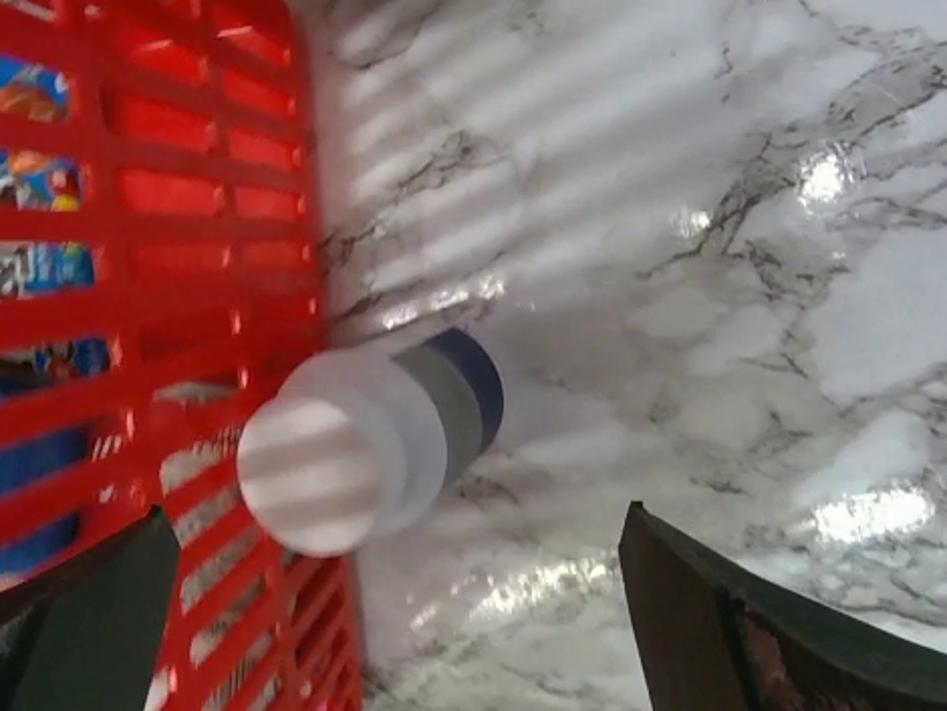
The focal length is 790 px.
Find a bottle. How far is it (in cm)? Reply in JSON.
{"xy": [367, 432], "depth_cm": 17.9}
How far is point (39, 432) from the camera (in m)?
0.136
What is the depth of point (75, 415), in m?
0.145
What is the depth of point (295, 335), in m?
0.241
